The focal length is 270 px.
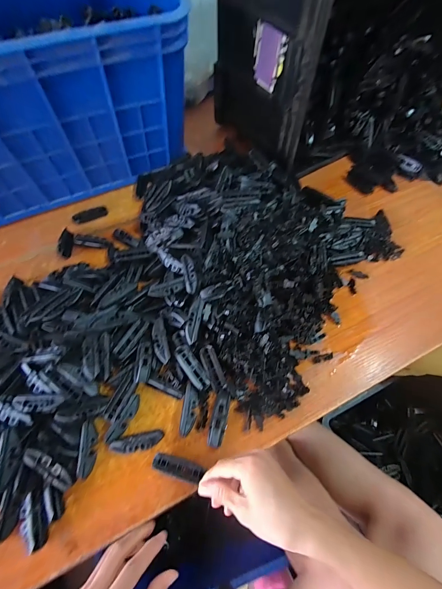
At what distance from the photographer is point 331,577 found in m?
0.273

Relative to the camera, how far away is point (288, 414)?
400mm

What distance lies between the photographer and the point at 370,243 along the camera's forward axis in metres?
0.540

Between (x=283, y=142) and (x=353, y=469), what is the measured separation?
0.654 metres

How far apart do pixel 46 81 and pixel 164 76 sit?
0.617 ft

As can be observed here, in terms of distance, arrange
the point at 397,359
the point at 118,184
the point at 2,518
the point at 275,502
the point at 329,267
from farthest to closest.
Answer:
the point at 118,184 > the point at 329,267 > the point at 397,359 > the point at 2,518 > the point at 275,502

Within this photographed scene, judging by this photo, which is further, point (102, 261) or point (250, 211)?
point (102, 261)

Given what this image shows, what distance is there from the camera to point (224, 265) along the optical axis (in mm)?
443

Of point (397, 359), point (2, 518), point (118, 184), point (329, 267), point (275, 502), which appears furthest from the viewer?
point (118, 184)

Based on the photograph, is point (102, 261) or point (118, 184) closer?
point (102, 261)

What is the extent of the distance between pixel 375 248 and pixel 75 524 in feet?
2.131

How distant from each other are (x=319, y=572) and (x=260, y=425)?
0.156 meters

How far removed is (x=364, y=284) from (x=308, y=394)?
23.8 centimetres

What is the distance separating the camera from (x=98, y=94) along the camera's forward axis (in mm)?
457

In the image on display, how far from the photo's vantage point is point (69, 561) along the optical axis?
1.048 ft

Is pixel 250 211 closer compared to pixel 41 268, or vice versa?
pixel 250 211

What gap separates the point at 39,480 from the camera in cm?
34.2

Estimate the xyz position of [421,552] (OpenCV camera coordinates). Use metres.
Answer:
(0.274, 0.353, 0.369)

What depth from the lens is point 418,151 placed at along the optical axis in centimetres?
66.6

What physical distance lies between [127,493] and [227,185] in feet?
1.684

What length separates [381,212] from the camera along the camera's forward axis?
0.579 meters

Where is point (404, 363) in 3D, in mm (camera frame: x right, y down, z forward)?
(294, 111, 436)

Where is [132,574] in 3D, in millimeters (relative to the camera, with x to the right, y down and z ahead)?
(-87, 274, 265)
